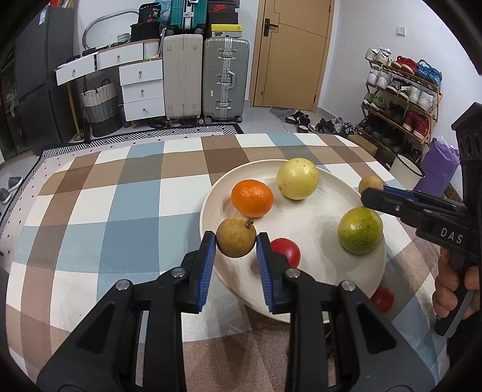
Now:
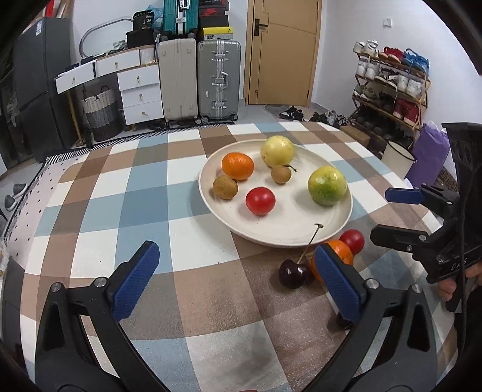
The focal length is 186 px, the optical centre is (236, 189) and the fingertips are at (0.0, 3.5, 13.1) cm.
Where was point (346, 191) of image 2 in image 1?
[381, 238]
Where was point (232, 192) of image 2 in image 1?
[246, 248]
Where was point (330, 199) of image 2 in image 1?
[364, 250]
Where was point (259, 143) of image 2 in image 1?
[276, 163]
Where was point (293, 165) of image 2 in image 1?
[316, 194]
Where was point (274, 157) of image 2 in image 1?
[295, 187]
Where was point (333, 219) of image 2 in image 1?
[367, 277]
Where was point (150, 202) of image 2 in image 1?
[139, 238]
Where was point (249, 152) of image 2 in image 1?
[263, 176]
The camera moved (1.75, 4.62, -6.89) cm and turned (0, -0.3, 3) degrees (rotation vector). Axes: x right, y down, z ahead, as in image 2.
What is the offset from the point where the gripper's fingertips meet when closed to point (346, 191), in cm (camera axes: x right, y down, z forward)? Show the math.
In image 1: (381, 238)
Lens distortion: too large to triangulate
Estimated depth ~ 25.3 cm
Right of the camera ~ 17.3 cm
Down from the camera ~ 0.3 cm
Offset = (right, down, depth) - fingertips = (17.3, 0.3, 25.3) - (0.0, 3.5, 13.1) = (17.3, -3.2, 12.2) cm
Between the fingers? no
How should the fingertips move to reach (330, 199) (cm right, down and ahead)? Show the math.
In image 1: (364, 250)
Lens distortion: too large to triangulate
Estimated depth ~ 24.0 cm
Right of the camera ~ 13.4 cm
Down from the camera ~ 1.5 cm
Offset = (right, down, depth) - fingertips = (13.4, 1.5, 24.0) - (0.0, 3.5, 13.1) = (13.4, -2.0, 10.9) cm
Between the fingers? no
